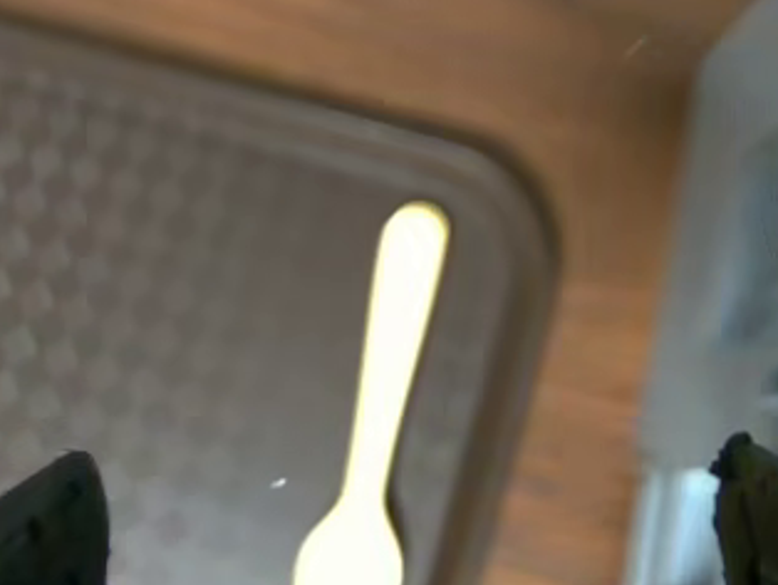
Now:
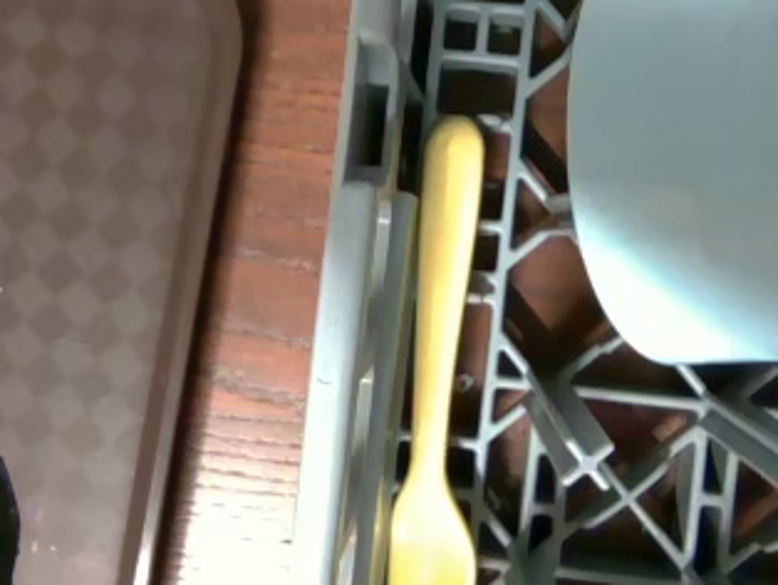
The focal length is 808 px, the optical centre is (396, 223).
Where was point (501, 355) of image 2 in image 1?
out of view
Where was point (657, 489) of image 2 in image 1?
out of view
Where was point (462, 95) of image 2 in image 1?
hidden
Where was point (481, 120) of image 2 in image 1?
hidden
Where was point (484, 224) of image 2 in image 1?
hidden
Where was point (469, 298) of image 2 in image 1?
hidden
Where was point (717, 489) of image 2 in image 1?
out of view
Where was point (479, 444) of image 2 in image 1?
out of view
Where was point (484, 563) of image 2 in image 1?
out of view
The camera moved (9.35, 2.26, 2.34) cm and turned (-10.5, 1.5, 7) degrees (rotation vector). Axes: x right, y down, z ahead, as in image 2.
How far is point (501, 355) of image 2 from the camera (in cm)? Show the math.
Match in image 1: out of view, so can't triangulate
Estimated depth ~ 25.2 cm
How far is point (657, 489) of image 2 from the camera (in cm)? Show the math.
Match in image 1: out of view, so can't triangulate
Estimated depth ~ 24.5 cm
